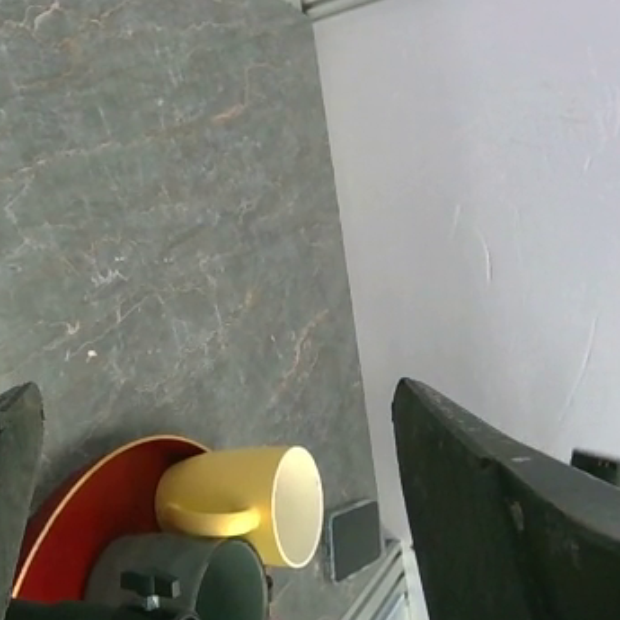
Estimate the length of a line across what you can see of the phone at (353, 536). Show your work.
Actual size ≈ 7.7 cm
Edge pixels: (350, 506), (358, 570)
Size in pixels = √((358 − 350)² + (570 − 506)²) = 64 px
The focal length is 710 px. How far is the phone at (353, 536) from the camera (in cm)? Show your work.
Distance = focal length × actual size ÷ size in pixels = 710 × 7.7 ÷ 64 = 85.4 cm
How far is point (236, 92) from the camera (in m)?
0.692
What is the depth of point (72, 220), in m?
0.473
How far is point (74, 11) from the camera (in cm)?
49.6
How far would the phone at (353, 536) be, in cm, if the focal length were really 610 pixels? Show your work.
Distance = focal length × actual size ÷ size in pixels = 610 × 7.7 ÷ 64 = 73.4 cm
